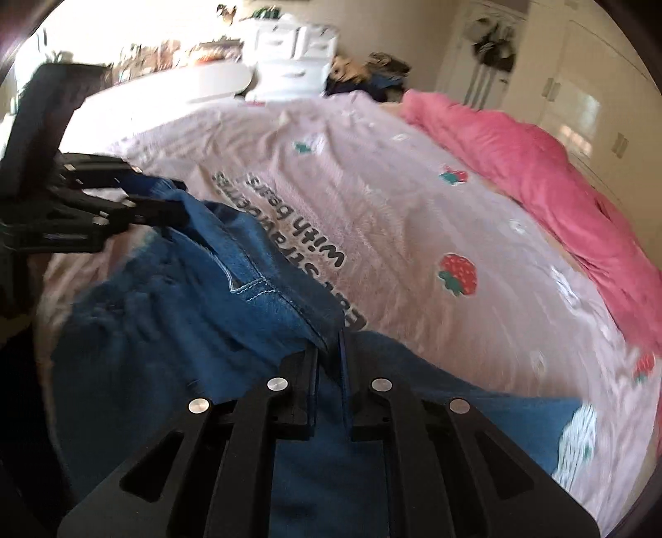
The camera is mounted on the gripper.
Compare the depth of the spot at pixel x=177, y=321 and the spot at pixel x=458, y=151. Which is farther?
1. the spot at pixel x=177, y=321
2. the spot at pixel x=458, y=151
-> 2
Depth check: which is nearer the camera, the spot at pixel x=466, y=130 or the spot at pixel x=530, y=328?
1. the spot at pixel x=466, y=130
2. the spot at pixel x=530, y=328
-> 2
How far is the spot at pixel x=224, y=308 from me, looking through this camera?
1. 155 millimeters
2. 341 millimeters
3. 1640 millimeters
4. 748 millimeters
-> 1
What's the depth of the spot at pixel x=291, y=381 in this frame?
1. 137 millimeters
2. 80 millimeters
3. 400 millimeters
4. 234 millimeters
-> 2
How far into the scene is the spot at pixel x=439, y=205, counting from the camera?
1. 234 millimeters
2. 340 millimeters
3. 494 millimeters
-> 2
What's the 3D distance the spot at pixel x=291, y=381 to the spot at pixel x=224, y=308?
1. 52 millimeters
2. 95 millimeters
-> 2
